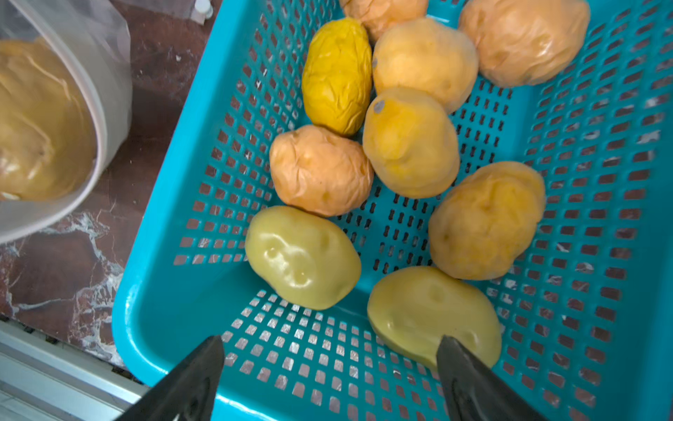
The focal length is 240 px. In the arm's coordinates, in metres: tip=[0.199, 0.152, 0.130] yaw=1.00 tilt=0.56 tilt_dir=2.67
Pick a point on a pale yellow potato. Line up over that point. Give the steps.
Pale yellow potato: at (487, 216)
Where the gripper would land: (336, 297)
Gap right in the image ≈ 0.099 m
Gap up in the image ≈ 0.054 m
Image right, in the arm's axes = (cos(yaw), sin(yaw)) = (cos(1.00), sin(1.00)) = (0.540, 0.841)
Image up, in the arm's axes = (-sin(yaw), cos(yaw)) = (-0.841, 0.540)
Move = gap right · image right + gap up · image up = 0.099 · (0.540, 0.841) + 0.054 · (-0.841, 0.540) = (0.008, 0.112) m
Goal = tip + move = (0.199, 0.152) + (0.008, 0.112) = (0.207, 0.264) m
Length of the move = √(0.008² + 0.112²) = 0.112 m
Lined up already (within 0.02 m)? 0.112 ≥ 0.02, so no
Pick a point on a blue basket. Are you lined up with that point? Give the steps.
Blue basket: at (580, 299)
Where the gripper would land: (336, 297)
Gap right in the image ≈ 0.143 m
Gap up in the image ≈ 0.009 m
Image right, in the arm's axes = (cos(yaw), sin(yaw)) = (cos(1.00), sin(1.00)) = (0.540, 0.841)
Image up, in the arm's axes = (-sin(yaw), cos(yaw)) = (-0.841, 0.540)
Move = gap right · image right + gap up · image up = 0.143 · (0.540, 0.841) + 0.009 · (-0.841, 0.540) = (0.070, 0.125) m
Goal = tip + move = (0.199, 0.152) + (0.070, 0.125) = (0.269, 0.277) m
Length of the move = √(0.070² + 0.125²) = 0.143 m
Lined up (within 0.02 m)? 0.143 ≥ 0.02, so no
